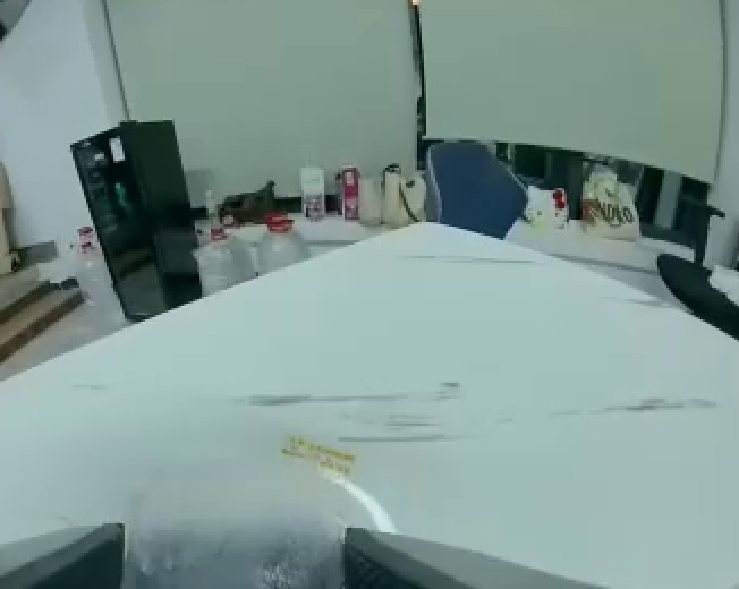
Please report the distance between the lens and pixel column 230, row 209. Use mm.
2044 mm

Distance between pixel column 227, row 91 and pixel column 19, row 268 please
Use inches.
100.0 in

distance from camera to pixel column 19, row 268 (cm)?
211.3 cm

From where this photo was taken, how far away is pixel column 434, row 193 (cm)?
109.8 cm

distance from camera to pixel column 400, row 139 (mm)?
2011 mm

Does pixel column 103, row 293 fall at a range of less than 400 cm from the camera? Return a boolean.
true

